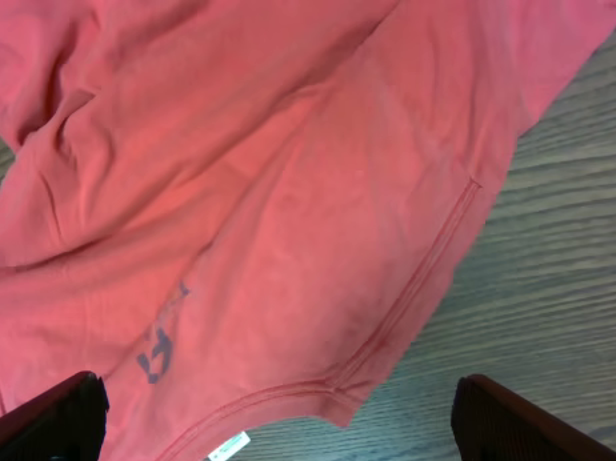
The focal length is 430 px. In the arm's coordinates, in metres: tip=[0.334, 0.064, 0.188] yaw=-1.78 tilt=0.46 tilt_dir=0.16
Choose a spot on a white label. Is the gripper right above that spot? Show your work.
White label: pixel (239, 440)
Spot straight below the gripper: (330, 295)
Offset right in the image ≈ -0.062 m
Offset up in the image ≈ -0.105 m
Image right, in the arm's axes = (cos(yaw), sin(yaw)) = (cos(-1.78), sin(-1.78)) = (-0.208, -0.978)
Image up, in the arm's axes = (-sin(yaw), cos(yaw)) = (0.978, -0.208)
Move = offset right × image right + offset up × image up = -0.062 × (-0.208, -0.978) + (-0.105) × (0.978, -0.208) = (-0.090, 0.082) m
Goal = tip + move = (0.334, 0.064) + (-0.090, 0.082) = (0.244, 0.146) m
Distance to move = √((-0.090)² + 0.082²) = 0.122 m
Lined up (within 0.02 m)? 0.122 ≥ 0.02, so no
